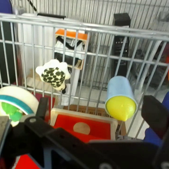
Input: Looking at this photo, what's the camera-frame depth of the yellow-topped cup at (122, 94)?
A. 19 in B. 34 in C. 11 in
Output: C.
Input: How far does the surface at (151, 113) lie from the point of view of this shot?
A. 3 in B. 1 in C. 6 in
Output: C.
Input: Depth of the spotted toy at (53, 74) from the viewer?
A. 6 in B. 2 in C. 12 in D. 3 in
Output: C.
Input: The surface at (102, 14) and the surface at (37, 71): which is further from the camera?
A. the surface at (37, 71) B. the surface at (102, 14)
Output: B.
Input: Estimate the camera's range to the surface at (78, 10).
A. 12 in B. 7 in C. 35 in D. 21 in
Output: C.
